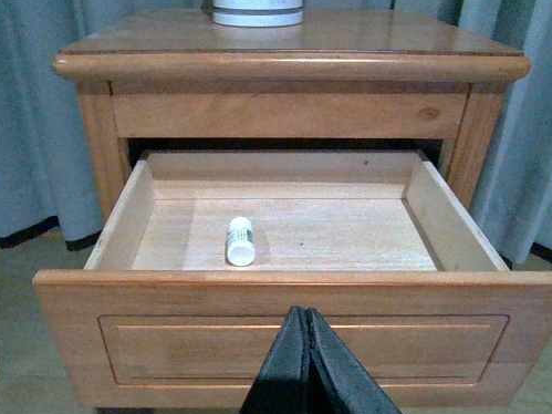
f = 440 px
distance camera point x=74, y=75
Approx. 44.4 cm
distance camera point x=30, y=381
Approx. 66.0 cm
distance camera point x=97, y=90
Approx. 46.0 cm
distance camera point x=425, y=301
Approx. 31.1 cm
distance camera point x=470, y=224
Approx. 42.9 cm
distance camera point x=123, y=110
Approx. 47.5 cm
